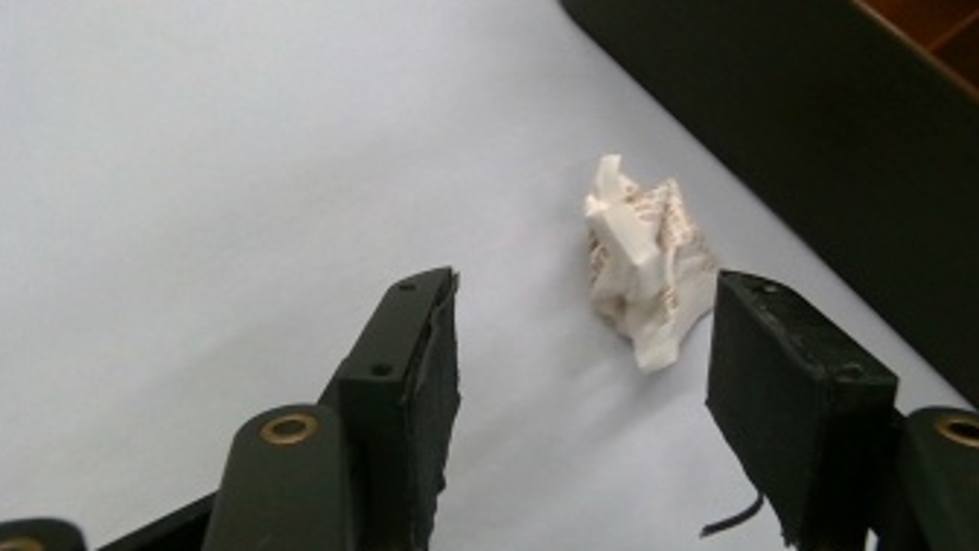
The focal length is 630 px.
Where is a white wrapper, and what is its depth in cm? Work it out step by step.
Position in the image: (651, 260)
Opposite edges: (648, 191), (657, 369)
Size in pixels = sqrt((657 - 648)^2 + (369 - 191)^2) = 178 px
Physical size: about 4.0 cm
Depth = focal length * physical size / size in pixels = 630 * 4.0 / 178 = 14.2 cm
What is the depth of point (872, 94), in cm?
12.7
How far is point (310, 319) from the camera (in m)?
0.155
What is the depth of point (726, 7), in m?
0.145
